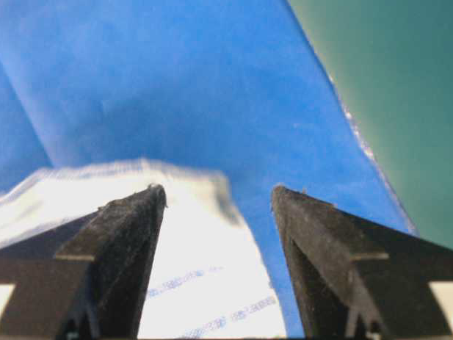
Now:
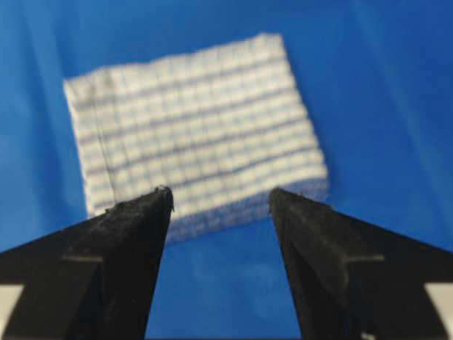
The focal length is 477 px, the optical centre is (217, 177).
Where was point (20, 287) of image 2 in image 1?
on the gripper
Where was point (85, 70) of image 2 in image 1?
out of view
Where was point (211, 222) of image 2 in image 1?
out of view
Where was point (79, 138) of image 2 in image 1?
out of view
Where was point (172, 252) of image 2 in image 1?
out of view
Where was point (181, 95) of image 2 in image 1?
out of view
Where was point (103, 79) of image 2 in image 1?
out of view
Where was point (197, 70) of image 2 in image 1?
out of view
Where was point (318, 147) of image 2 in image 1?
out of view
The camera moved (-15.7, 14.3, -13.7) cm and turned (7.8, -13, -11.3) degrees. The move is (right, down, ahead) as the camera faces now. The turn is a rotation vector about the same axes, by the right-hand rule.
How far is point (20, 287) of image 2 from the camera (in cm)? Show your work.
Match in image 1: it moves with the camera, so can't triangulate
Estimated depth ≈ 7.7 cm
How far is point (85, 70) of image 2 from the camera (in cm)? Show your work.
Match in image 1: out of view, so can't triangulate
Estimated depth ≈ 40.8 cm
